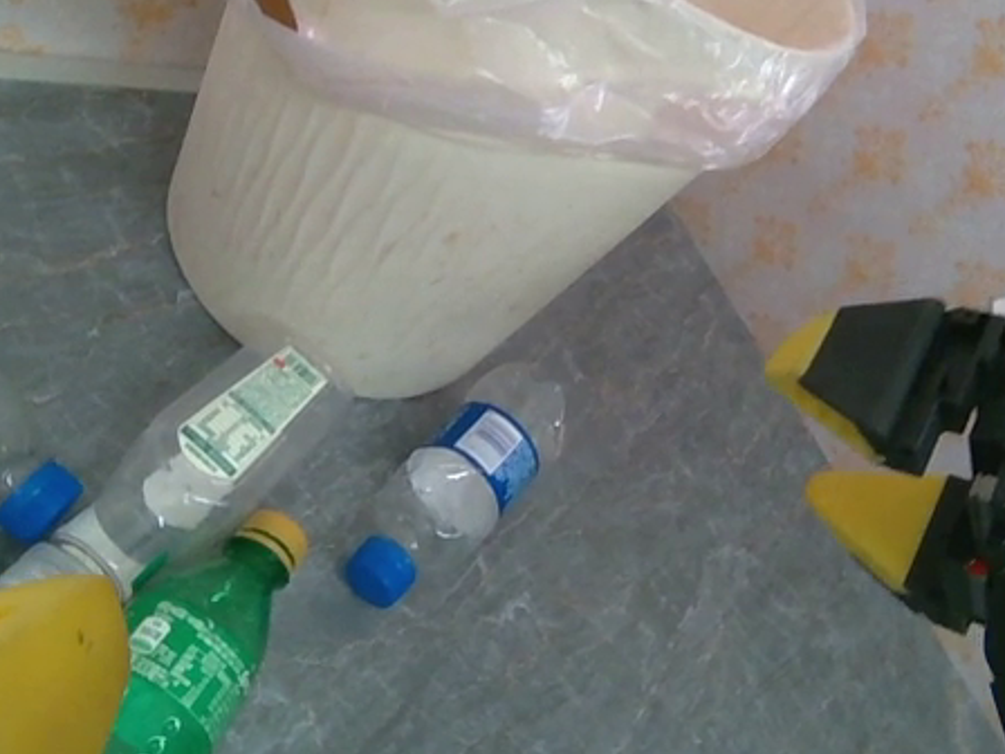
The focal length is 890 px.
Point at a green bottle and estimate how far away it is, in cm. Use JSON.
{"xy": [198, 624], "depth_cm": 32.7}
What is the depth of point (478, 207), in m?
0.37
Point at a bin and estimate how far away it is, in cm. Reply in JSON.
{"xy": [532, 1], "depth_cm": 28.3}
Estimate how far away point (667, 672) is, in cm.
51.0
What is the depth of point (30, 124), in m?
0.48
